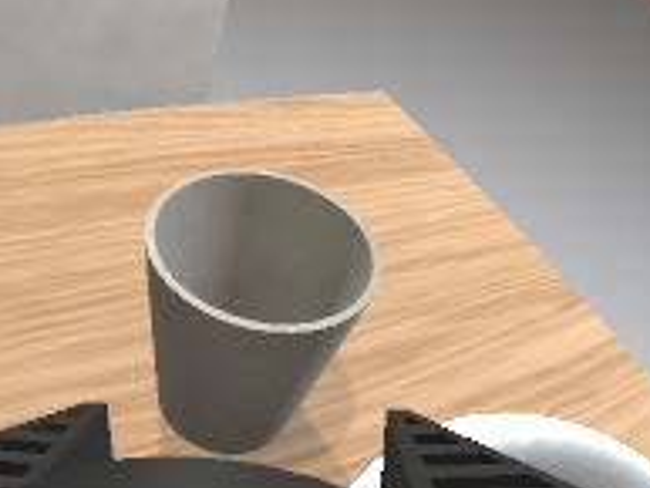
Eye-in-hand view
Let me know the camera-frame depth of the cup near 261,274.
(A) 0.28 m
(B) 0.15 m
A
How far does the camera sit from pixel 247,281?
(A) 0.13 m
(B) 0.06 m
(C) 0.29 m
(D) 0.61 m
C
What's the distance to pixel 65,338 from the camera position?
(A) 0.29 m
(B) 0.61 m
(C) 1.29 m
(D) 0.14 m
A
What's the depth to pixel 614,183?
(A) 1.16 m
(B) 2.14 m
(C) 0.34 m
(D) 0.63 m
B
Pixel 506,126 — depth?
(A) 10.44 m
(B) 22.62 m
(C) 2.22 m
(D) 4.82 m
C
